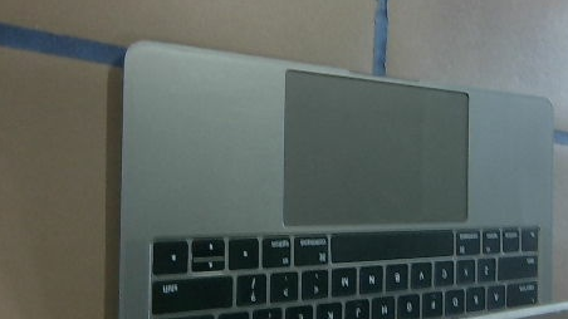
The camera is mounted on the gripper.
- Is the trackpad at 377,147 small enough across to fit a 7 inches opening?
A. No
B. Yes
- B
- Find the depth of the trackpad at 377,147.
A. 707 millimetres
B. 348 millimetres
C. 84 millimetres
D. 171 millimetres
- B
